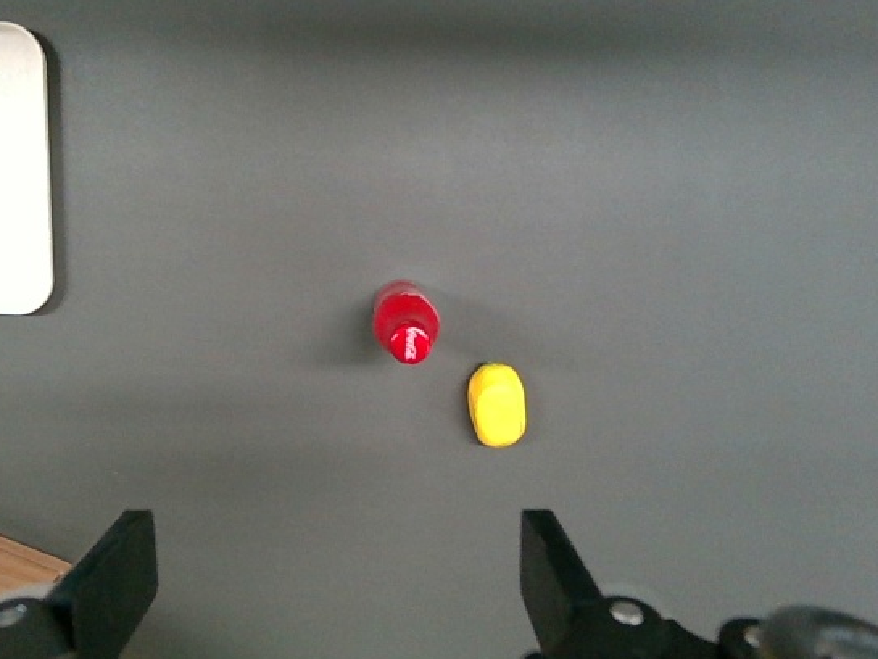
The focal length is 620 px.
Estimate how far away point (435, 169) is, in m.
0.58
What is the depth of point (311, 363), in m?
0.60
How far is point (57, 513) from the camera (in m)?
0.63
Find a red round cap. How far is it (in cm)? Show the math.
Pixel: (411, 344)
Opposite edges: (389, 344), (430, 344)
Size in pixels = 430 - 389 = 41 px
Actual size ≈ 2.8 cm
Depth = focal length · actual size / size in pixels = 620 · 2.8 / 41 = 42.3 cm
